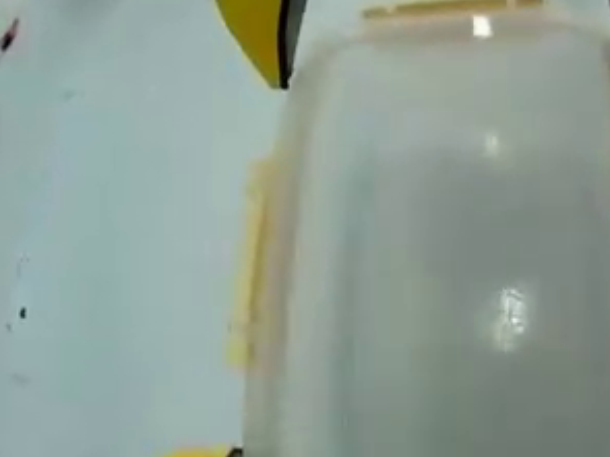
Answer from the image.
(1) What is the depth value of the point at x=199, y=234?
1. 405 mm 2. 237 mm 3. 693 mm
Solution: 2. 237 mm
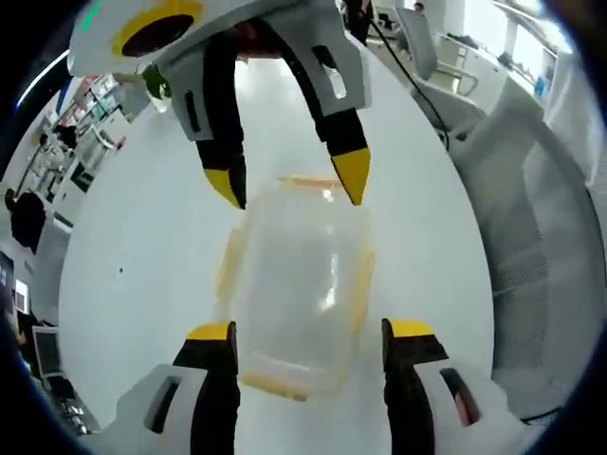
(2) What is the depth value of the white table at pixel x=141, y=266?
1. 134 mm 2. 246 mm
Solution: 2. 246 mm
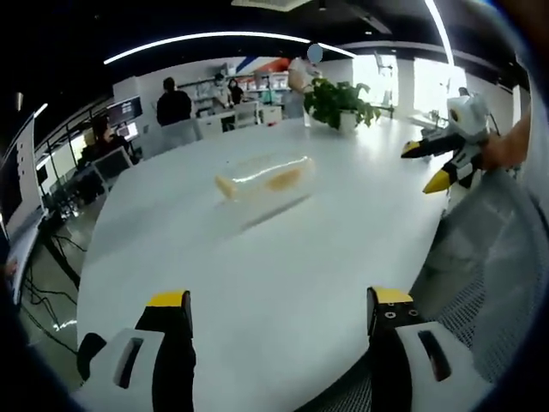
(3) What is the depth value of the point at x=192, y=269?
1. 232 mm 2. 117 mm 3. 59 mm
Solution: 1. 232 mm
